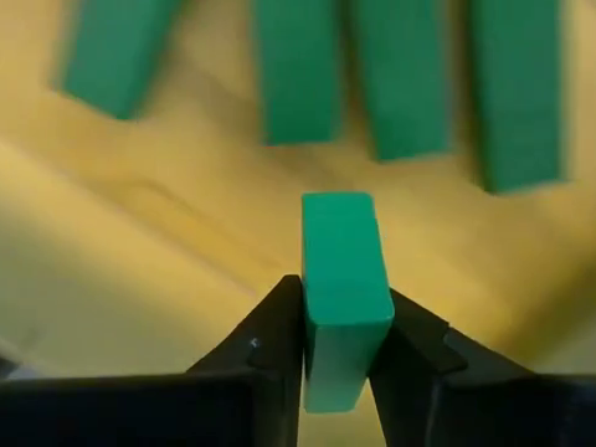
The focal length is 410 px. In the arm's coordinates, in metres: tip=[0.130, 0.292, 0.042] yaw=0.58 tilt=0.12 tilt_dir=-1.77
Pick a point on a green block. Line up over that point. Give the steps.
Green block: pixel (347, 286)
Where the gripper would land: (343, 292)
Error right in the image: about 0.000 m
Error up in the image: about 0.022 m
Image right, in the arm's axes = (cos(yaw), sin(yaw)) = (cos(0.58), sin(0.58)) = (0.836, 0.548)
Image up, in the arm's axes = (-sin(yaw), cos(yaw)) = (-0.548, 0.836)
Move = error right * image right + error up * image up = 0.000 * (0.836, 0.548) + 0.022 * (-0.548, 0.836) = (-0.012, 0.018) m
Target = tip + move = (0.130, 0.292) + (-0.012, 0.018) = (0.118, 0.310) m
Distance to move = sqrt((-0.012)^2 + 0.018^2) = 0.022 m
Lined up before moving (within 0.02 m)? 0.022 >= 0.02, so no
